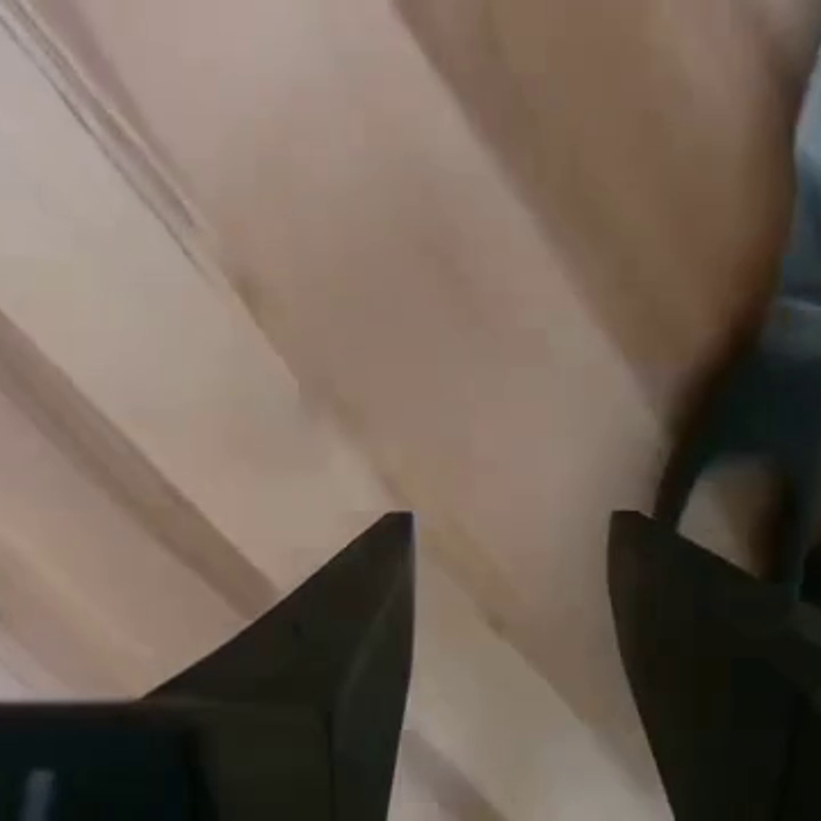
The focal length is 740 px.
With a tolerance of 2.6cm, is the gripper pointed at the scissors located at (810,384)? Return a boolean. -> false
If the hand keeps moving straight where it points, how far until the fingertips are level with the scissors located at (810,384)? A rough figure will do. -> 2cm
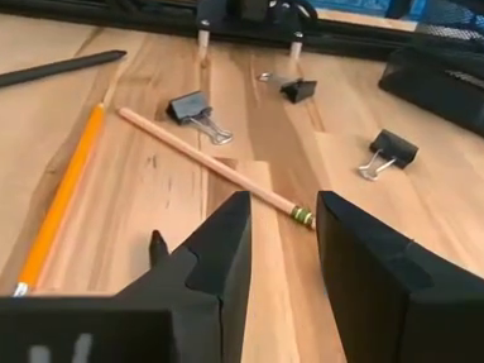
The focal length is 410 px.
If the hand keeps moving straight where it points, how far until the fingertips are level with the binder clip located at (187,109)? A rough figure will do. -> 22cm
